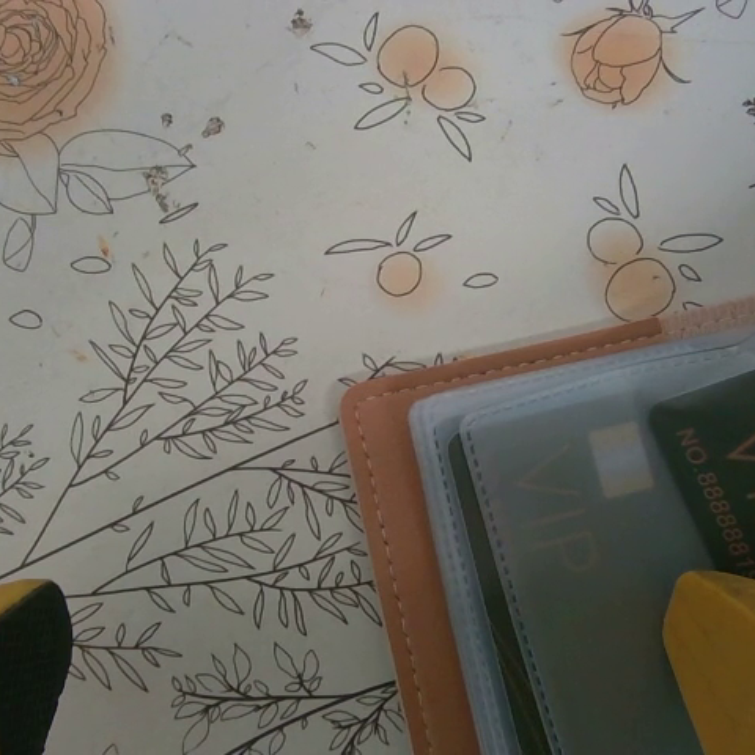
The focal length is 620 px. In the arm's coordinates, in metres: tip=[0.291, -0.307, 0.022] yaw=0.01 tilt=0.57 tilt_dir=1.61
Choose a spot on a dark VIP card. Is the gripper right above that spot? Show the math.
Dark VIP card: at (502, 637)
Where the gripper would land: (368, 588)
Gap right in the picture ~ 0.022 m
Gap up in the picture ~ -0.006 m
Picture right, in the arm's axes = (cos(yaw), sin(yaw)) = (cos(0.01), sin(0.01)) = (1.000, 0.010)
Picture up, in the arm's axes = (-sin(yaw), cos(yaw)) = (-0.010, 1.000)
Move = gap right * picture right + gap up * picture up = 0.022 * (1.000, 0.010) + (-0.006) * (-0.010, 1.000) = (0.022, -0.006) m
Target = tip + move = (0.291, -0.307) + (0.022, -0.006) = (0.313, -0.313) m
Distance to move = sqrt(0.022**2 + (-0.006)**2) = 0.023 m
Lined up (within 0.02 m)? 0.023 >= 0.02, so no
